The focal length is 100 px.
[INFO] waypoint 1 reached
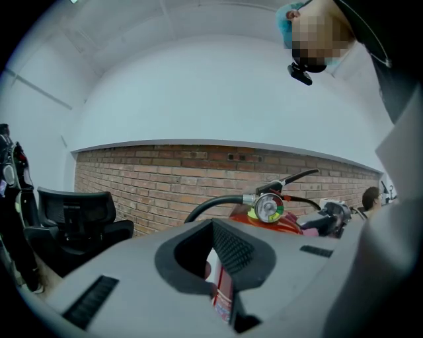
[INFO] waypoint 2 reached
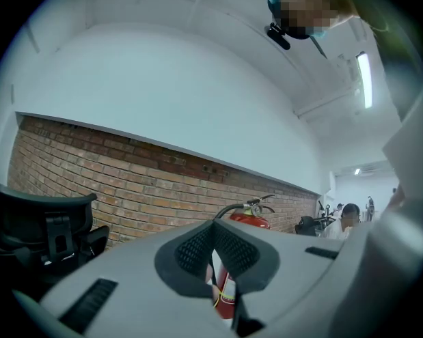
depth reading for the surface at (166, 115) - 559 mm
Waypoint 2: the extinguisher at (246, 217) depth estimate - 273 mm
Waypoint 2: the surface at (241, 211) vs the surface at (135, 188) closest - The surface at (241, 211)
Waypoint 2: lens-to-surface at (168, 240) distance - 66 mm
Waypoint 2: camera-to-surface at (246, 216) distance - 278 mm
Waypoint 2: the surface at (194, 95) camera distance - 657 mm
